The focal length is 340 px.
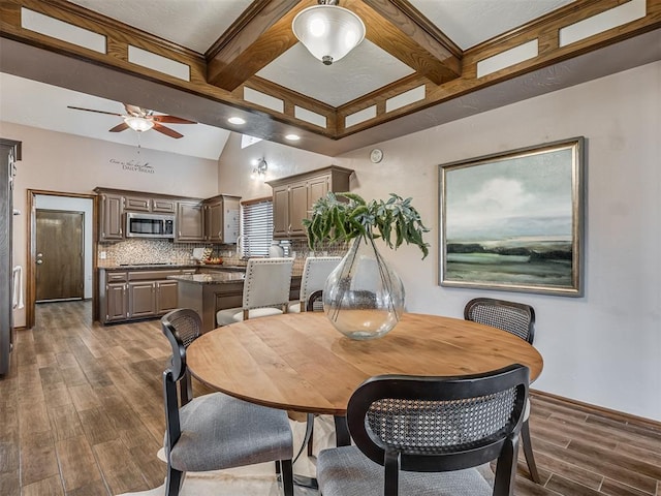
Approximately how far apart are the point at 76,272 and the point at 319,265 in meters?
7.57

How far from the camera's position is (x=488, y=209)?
119 inches

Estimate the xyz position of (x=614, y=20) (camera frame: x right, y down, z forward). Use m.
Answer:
(1.66, -1.33, 1.99)

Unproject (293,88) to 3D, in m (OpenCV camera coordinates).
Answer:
(-0.34, -1.48, 3.16)

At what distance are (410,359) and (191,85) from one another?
2474 mm

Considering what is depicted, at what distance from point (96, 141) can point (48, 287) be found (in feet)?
13.2

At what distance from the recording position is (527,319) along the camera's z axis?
1.83 metres

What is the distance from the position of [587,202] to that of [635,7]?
3.89ft

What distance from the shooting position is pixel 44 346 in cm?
415

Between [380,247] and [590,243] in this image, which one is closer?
[590,243]

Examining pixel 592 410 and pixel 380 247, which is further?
pixel 380 247

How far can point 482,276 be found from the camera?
10.1 ft

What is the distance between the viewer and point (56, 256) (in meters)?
7.83

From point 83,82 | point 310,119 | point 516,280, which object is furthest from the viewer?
point 310,119

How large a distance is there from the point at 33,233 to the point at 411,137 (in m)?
5.70

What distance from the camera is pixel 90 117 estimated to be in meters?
5.57

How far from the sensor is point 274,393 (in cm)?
100

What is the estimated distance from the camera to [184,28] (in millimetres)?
2279

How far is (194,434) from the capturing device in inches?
50.6

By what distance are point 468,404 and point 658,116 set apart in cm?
263

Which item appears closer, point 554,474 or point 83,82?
point 554,474

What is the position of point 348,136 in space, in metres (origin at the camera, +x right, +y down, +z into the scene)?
(0.20, -1.21, 3.71)

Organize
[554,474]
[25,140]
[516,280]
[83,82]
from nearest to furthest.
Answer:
[554,474], [83,82], [516,280], [25,140]
